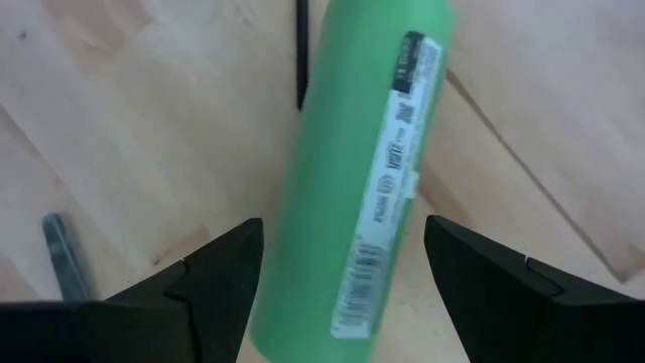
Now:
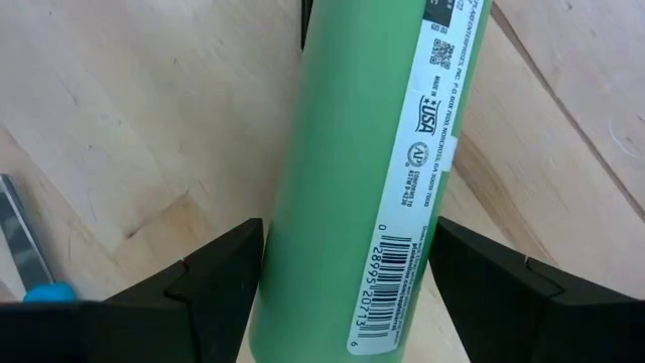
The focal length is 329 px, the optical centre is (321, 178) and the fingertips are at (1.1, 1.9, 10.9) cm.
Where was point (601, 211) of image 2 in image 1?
[548, 233]
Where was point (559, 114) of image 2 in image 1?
[507, 155]
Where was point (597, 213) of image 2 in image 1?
[544, 235]
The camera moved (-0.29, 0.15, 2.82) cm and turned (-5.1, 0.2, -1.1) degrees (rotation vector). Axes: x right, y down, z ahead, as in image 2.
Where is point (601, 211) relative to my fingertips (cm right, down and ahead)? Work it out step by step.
Match in image 1: (548, 233)
Lens distortion: small
Corrected for the turn = (548, 233) rotated by (5.1, -0.2, 1.1) degrees = (543, 207)
Shift in x = 543 - 601 = -58 px
Pixels from centre = 543 - 321 = 222 px
Depth = (focal length × move right - pixels from centre × move ahead) / shift = (329 × (-0.29) - 222 × 2.82) / (-58) = (-95.41 - 626.04) / (-58) = -721.45 / (-58) = 12.4 cm
Right of the camera ≈ 10.7 cm
Down from the camera ≈ 1.3 cm
From the fingertips = (right, down, depth) - fingertips = (10.7, 1.3, 12.4) - (1.1, 1.9, 10.9) = (9.6, -0.6, 1.5) cm
Would closing now pinch that exact spot? no
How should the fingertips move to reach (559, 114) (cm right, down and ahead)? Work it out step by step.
Match in image 1: (507, 155)
Lens distortion: small
Corrected for the turn = (507, 155) rotated by (5.1, -0.2, 1.1) degrees = (508, 129)
Shift in x = 508 - 559 = -51 px
Pixels from centre = 508 - 321 = 187 px
Depth = (focal length × move right - pixels from centre × move ahead) / shift = (329 × (-0.29) - 187 × 2.82) / (-51) = (-95.41 - 527.34) / (-51) = -622.75 / (-51) = 12.2 cm
Right of the camera ≈ 9.0 cm
Down from the camera ≈ -2.4 cm
From the fingertips = (right, down, depth) - fingertips = (9.0, -2.4, 12.2) - (1.1, 1.9, 10.9) = (7.9, -4.3, 1.3) cm
Would closing now pinch that exact spot? no
